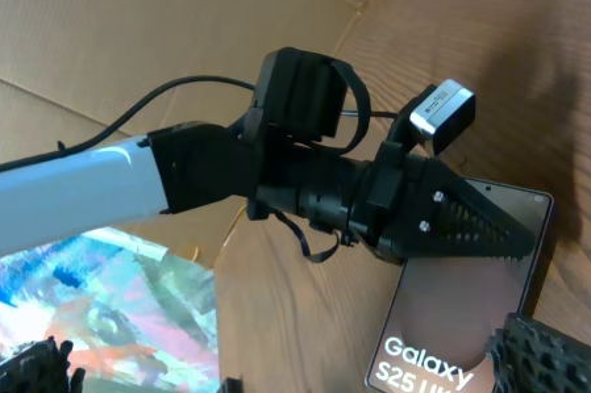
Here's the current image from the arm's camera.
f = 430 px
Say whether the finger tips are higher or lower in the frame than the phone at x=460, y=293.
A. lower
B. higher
A.
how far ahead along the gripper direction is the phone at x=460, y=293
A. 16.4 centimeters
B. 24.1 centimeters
A.
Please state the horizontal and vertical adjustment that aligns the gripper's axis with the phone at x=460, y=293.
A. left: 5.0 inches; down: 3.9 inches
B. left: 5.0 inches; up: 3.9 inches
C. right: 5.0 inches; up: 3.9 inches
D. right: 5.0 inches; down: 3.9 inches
D.
